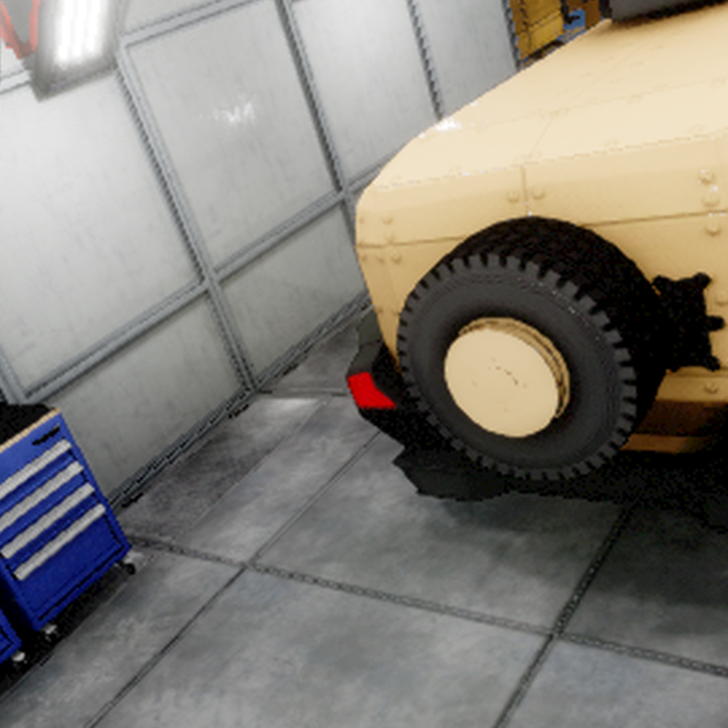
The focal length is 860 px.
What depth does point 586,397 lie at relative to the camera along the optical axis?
10.6ft

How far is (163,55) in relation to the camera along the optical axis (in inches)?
268

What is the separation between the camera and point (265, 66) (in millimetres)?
7710

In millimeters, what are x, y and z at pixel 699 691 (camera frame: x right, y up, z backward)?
(1331, -1318, -3405)

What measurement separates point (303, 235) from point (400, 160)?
415 cm

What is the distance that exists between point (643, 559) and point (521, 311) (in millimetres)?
1698

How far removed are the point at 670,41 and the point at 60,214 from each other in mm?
4026

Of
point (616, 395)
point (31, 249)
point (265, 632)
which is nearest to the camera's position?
point (616, 395)

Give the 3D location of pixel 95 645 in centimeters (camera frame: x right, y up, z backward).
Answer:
(-158, -166, -485)

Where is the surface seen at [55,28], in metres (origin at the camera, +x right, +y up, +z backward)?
(-1.96, 2.08, -5.55)

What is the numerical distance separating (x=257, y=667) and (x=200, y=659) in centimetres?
38

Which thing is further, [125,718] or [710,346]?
[125,718]

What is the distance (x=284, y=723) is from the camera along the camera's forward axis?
387cm

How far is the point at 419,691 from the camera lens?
12.5 ft

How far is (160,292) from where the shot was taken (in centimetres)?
677

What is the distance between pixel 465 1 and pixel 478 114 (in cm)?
678

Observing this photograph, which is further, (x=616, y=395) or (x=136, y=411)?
(x=136, y=411)

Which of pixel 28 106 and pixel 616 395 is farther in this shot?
pixel 28 106

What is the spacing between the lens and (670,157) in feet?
10.3

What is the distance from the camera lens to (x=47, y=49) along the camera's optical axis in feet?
18.5

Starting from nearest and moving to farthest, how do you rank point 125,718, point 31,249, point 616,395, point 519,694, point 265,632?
point 616,395, point 519,694, point 125,718, point 265,632, point 31,249

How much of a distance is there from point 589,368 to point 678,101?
1.03 meters

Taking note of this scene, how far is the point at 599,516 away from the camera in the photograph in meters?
4.59
